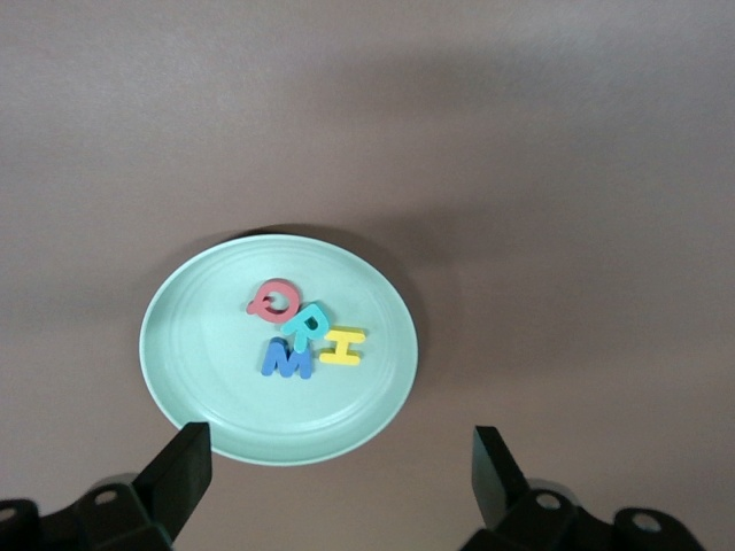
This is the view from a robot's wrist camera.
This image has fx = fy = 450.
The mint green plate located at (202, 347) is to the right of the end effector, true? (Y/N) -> N.
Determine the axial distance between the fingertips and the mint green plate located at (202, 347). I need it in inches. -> 6.9
